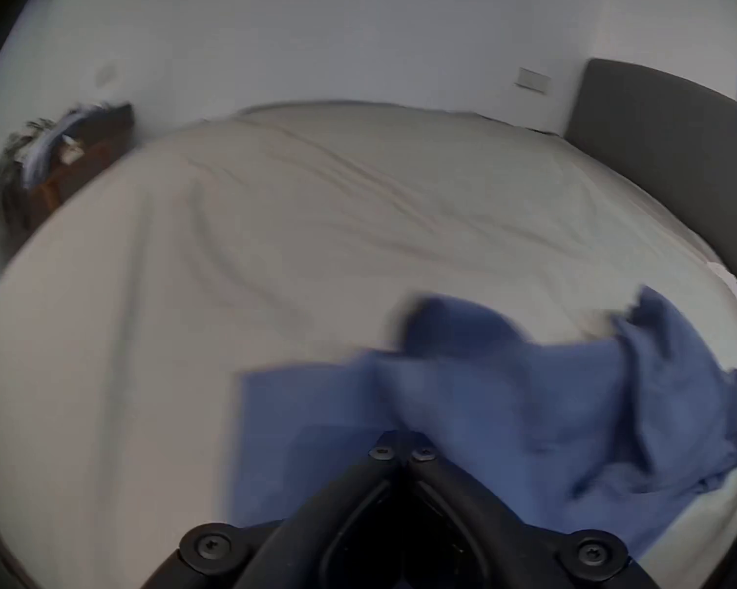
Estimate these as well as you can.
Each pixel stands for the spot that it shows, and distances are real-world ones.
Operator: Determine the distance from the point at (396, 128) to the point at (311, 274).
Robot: It comes to 48.5 cm.
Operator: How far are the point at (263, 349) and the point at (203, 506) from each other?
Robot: Close to 9.8 cm.
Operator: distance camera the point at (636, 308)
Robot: Looks like 18.5 cm.
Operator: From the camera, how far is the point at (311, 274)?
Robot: Roughly 20.6 cm.
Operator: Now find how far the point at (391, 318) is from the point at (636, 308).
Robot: I get 24.5 cm.
